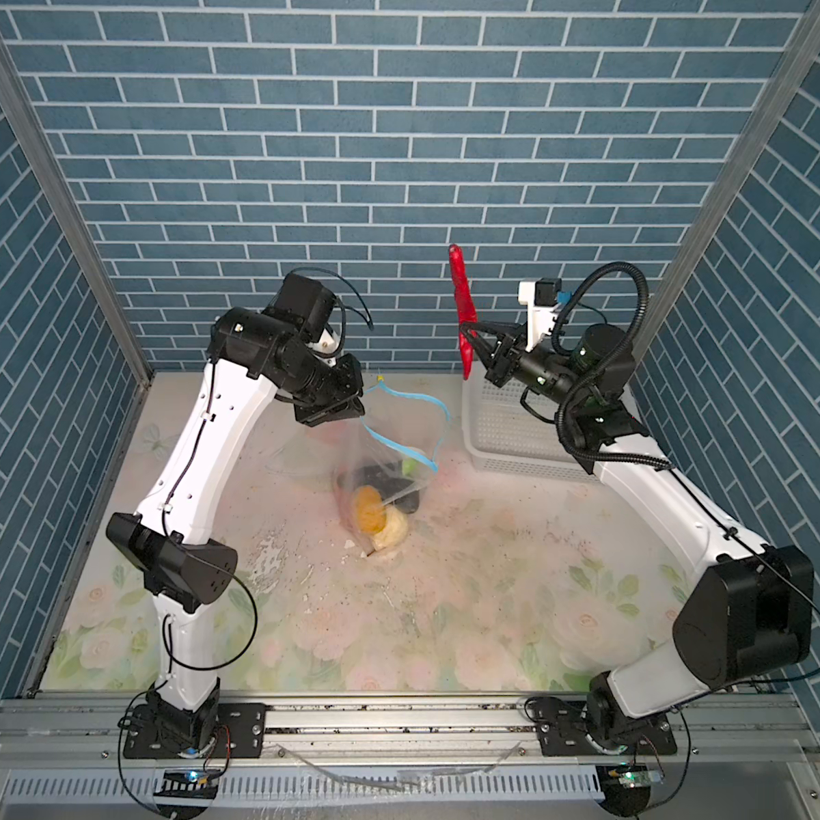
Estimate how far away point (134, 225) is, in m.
0.968
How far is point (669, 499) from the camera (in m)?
0.518
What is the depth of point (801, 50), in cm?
73.9
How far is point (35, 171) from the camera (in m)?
0.859
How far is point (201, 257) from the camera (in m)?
1.027
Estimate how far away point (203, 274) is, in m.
1.062
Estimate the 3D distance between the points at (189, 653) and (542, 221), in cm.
93.2
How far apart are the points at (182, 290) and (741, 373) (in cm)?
109.9
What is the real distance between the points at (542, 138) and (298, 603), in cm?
90.2
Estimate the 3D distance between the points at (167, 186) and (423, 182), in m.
0.462
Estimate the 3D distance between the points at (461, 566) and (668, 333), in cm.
69.2
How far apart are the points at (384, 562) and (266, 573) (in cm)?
21.6
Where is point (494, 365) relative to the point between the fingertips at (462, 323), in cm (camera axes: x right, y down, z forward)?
3.6, 6.5, -4.0
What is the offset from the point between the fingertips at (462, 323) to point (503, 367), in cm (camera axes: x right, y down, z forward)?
4.1, 7.1, -6.7
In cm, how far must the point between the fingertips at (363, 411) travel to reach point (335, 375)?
11.2
